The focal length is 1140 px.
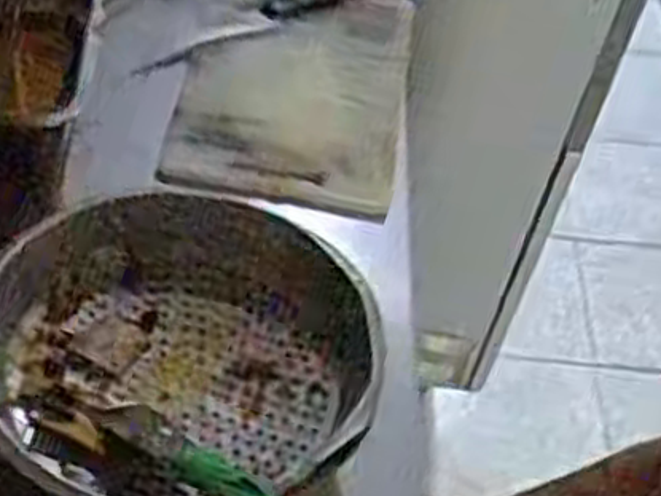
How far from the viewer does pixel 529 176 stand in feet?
4.929

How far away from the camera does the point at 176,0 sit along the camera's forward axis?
102.4 centimetres

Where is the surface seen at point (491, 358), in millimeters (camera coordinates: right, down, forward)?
(231, 162, 1698)

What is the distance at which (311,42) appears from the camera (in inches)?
42.94

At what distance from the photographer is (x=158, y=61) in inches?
39.94

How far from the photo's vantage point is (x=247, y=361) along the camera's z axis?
759mm

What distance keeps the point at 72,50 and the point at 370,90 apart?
0.308 metres

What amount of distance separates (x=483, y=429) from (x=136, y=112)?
881 millimetres

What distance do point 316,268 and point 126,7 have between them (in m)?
0.358

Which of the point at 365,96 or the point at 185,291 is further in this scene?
the point at 365,96

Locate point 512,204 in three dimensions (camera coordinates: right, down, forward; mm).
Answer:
(229, -52, 1518)

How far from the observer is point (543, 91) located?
136.7 cm

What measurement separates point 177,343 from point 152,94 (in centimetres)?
34.3

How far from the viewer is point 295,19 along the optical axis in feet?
3.497

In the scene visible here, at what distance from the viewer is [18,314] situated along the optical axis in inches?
29.29

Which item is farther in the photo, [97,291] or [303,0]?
[303,0]

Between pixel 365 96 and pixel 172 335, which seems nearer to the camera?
pixel 172 335

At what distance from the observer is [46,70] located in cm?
100.3

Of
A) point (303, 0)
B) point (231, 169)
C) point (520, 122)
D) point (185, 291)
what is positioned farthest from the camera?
point (520, 122)

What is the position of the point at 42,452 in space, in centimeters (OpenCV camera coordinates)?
(-17.8, 12.5, 68.2)

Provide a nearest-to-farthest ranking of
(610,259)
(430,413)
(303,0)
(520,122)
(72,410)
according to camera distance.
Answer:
(72,410)
(303,0)
(520,122)
(430,413)
(610,259)

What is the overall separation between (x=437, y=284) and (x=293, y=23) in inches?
23.67

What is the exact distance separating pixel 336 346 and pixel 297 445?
3.16 inches
